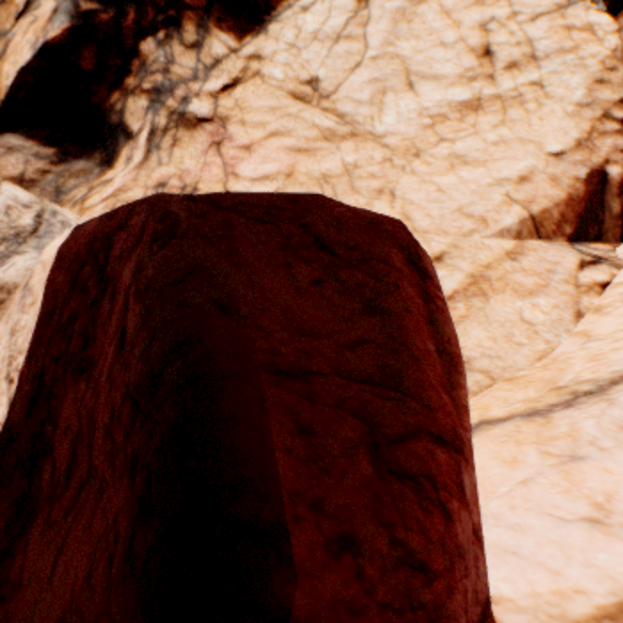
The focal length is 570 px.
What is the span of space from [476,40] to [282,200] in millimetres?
15852

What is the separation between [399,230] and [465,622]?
1.71 metres

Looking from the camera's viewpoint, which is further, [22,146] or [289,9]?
[289,9]

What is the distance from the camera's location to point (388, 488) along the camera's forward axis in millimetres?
1696

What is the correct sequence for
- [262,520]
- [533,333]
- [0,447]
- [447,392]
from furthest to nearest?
[533,333] → [0,447] → [447,392] → [262,520]

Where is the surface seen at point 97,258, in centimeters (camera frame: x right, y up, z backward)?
(-117, 28, -301)

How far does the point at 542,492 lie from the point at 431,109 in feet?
36.9

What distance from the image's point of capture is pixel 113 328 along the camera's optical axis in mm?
2180

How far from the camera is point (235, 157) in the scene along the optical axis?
13.1 metres

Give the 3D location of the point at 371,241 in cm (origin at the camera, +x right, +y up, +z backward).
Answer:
(25, 30, -264)

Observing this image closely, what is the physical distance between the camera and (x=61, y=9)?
1393cm

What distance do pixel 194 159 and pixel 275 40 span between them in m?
4.99

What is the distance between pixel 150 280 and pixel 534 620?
13.5 ft

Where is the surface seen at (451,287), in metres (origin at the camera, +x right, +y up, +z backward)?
(2.38, 0.35, -10.55)

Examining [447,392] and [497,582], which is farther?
[497,582]

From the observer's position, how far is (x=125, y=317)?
2042 mm

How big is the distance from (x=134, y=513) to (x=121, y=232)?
167cm

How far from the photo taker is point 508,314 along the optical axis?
10303mm

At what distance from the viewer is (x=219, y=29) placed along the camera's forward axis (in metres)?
15.6

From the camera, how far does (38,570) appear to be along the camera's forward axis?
2.06 meters

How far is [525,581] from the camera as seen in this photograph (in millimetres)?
4814

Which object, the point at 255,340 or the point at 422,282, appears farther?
the point at 422,282

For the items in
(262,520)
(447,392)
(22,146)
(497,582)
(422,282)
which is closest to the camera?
(262,520)
